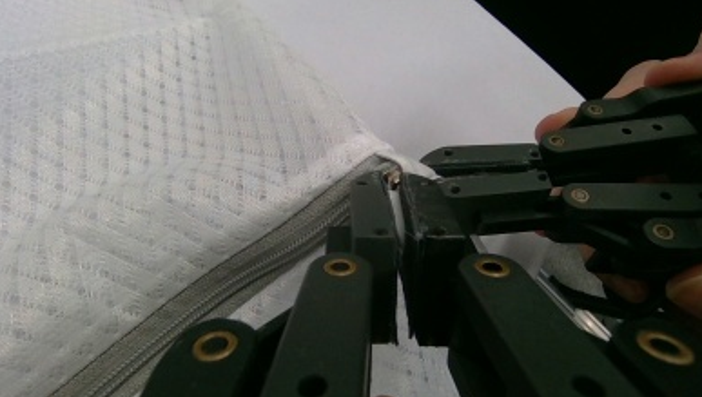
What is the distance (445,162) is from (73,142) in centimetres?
13.2

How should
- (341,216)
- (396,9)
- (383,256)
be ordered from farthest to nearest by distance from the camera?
(396,9), (341,216), (383,256)

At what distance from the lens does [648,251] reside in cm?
10.7

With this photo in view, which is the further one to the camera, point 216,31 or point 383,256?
point 216,31

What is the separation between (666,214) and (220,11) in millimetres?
206

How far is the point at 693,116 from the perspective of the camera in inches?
5.23

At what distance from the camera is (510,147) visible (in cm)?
13.8

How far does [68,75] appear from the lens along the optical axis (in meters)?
0.151

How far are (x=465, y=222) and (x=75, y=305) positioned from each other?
4.62 inches

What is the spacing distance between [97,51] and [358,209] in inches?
5.61

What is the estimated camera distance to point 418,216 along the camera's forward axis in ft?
0.272

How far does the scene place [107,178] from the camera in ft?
0.451

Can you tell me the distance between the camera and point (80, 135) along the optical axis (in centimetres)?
14.2

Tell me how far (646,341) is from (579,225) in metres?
0.066

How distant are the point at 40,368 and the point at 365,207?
9.4 cm

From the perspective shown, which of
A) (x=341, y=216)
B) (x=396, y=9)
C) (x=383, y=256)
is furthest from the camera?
(x=396, y=9)

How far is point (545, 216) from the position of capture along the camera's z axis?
0.404ft

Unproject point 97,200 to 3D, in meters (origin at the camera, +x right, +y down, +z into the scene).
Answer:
(-0.084, 0.001, 0.129)

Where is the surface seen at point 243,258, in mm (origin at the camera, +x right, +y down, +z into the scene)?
(-32, 18, 119)

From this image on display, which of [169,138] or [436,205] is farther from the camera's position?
[169,138]

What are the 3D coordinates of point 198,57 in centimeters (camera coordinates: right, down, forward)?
(-7.1, -6.6, 18.3)

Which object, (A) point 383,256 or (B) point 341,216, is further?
(B) point 341,216

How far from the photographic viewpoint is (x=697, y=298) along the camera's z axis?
10.5 cm
